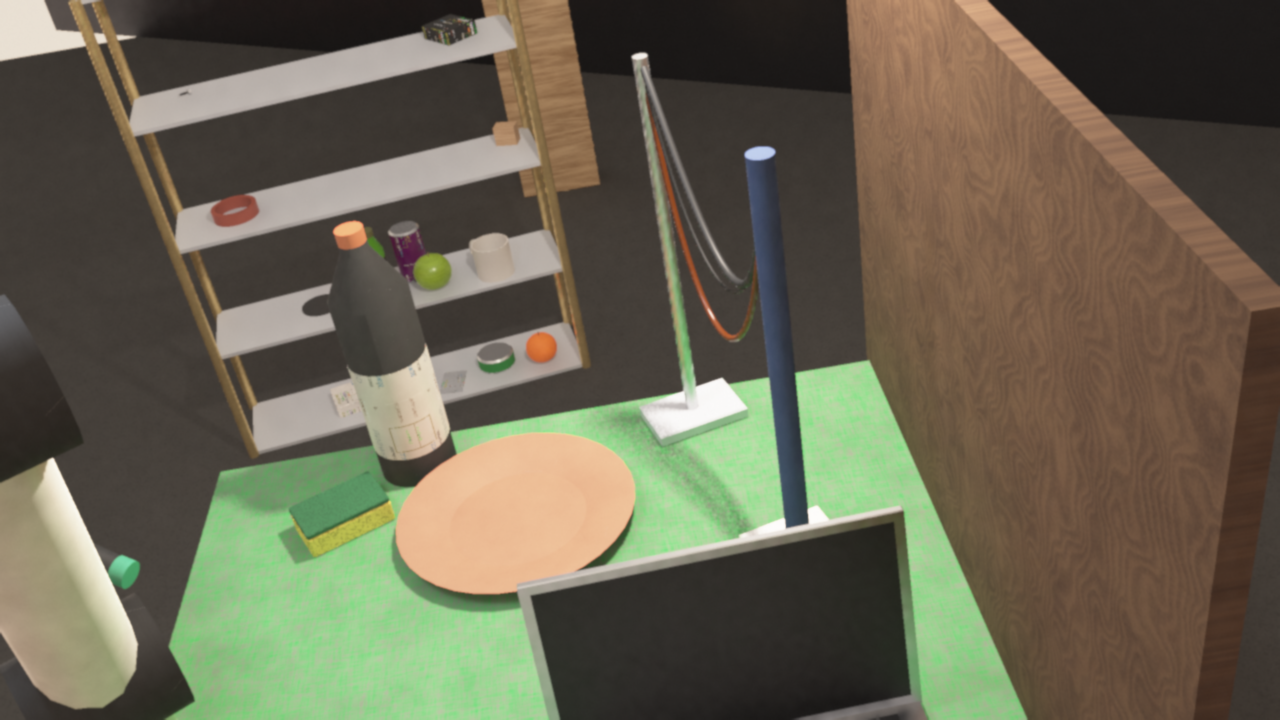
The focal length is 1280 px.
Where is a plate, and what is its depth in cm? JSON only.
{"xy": [515, 512], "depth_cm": 138.6}
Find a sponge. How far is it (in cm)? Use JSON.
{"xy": [341, 513], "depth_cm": 138.3}
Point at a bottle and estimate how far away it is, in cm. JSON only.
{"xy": [388, 361], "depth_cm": 136.2}
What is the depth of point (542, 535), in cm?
134.8
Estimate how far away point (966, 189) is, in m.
0.978
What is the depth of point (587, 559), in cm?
128.6
